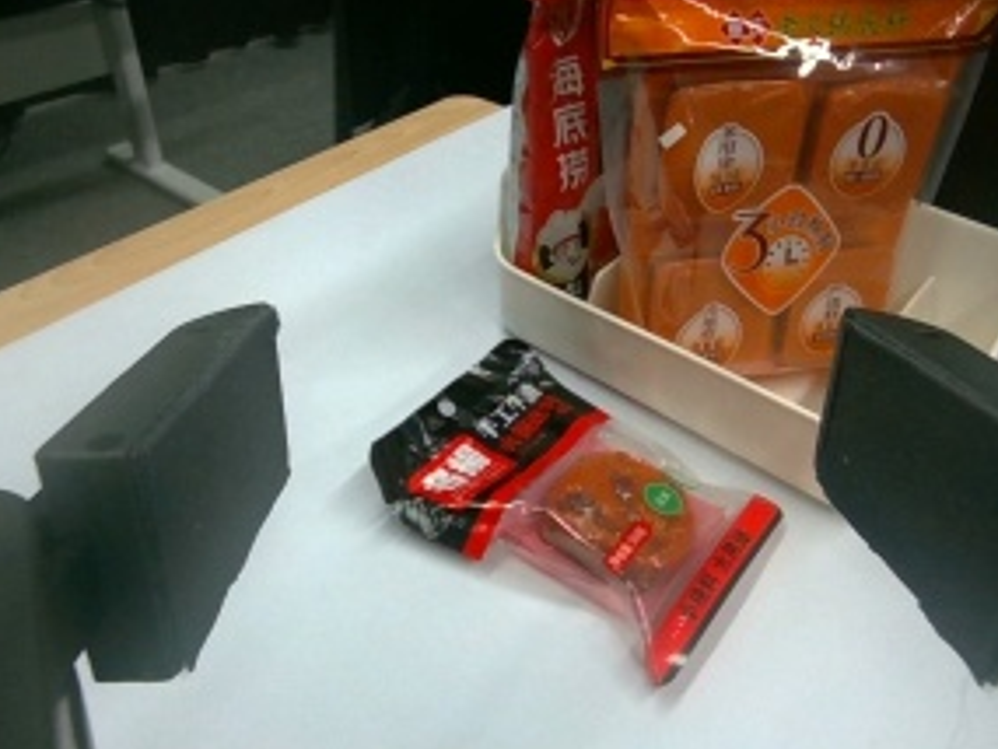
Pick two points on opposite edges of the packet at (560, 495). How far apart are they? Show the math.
Physical span ≈ 15.1 cm
Edge pixels: (423, 407), (723, 600)
Span in pixels = √((723 − 423)² + (600 − 407)²) = 357 px
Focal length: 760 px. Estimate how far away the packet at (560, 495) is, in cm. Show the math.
Distance = focal length × physical span / span in pixels = 760 × 15.1 / 357 = 32.1 cm
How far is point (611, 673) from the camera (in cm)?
27.7
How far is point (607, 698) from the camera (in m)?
0.27
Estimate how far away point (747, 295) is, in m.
0.36
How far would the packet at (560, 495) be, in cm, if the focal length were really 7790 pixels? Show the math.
Distance = focal length × physical span / span in pixels = 7790 × 15.1 / 357 = 329.5 cm
